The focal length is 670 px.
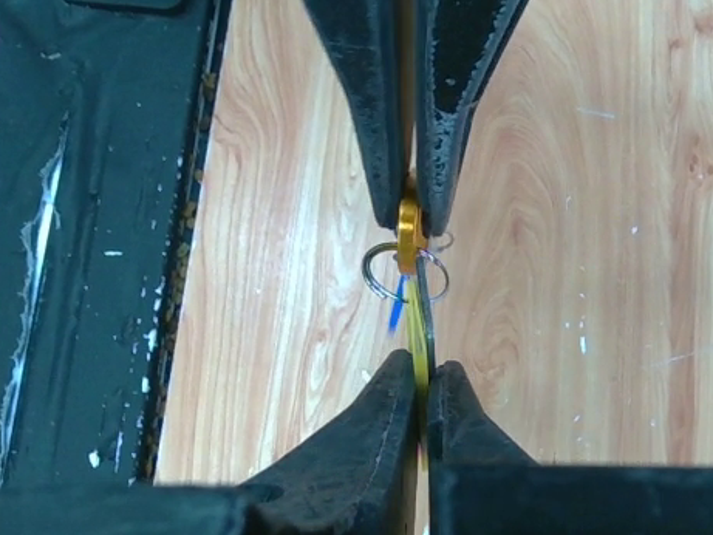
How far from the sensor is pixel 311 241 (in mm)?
362

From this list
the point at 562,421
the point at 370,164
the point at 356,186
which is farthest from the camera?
the point at 356,186

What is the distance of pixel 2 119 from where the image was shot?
388 millimetres

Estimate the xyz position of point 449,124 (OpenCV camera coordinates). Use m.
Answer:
(0.017, -0.025, 0.117)

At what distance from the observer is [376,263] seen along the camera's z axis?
356 mm

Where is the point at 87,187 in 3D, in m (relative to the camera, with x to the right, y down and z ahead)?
(-0.141, -0.042, 0.378)

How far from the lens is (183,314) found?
0.360 metres

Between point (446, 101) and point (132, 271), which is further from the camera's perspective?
point (132, 271)

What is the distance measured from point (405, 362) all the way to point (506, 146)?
9.89 inches

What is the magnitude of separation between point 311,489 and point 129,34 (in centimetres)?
37.1

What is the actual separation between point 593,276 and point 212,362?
205 mm

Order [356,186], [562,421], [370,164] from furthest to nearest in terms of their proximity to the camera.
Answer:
[356,186]
[562,421]
[370,164]

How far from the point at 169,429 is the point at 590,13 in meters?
0.326

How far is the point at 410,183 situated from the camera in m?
0.139

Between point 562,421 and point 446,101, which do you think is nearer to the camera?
point 446,101

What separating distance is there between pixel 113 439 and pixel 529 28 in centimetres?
31.6

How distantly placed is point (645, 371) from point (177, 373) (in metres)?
0.243

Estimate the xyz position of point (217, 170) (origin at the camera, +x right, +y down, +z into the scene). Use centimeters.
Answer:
(-7.3, -5.2, 37.5)

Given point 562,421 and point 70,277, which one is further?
point 70,277

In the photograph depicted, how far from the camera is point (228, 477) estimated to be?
0.340m

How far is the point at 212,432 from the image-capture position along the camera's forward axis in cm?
34.5

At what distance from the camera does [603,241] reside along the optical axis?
34.8cm

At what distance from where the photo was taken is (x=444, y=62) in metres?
0.106
